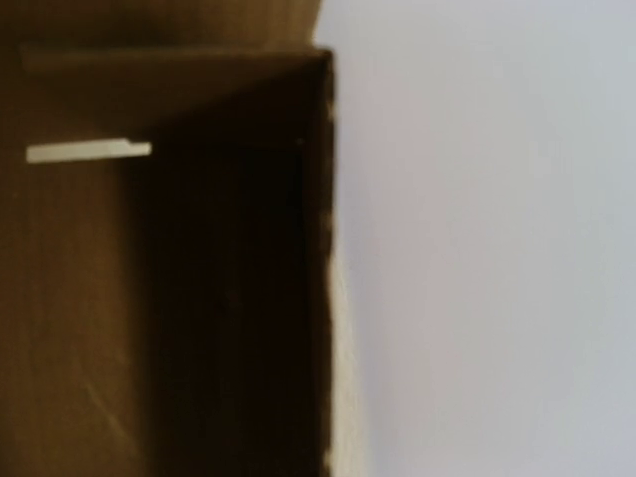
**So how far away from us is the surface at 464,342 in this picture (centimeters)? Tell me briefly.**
From the viewpoint of this photo, the surface at 464,342 is 56.2 cm away.

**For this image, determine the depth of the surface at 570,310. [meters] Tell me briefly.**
From the lens, the surface at 570,310 is about 0.527 m away.

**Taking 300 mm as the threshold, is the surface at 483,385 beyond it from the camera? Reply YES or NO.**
YES.

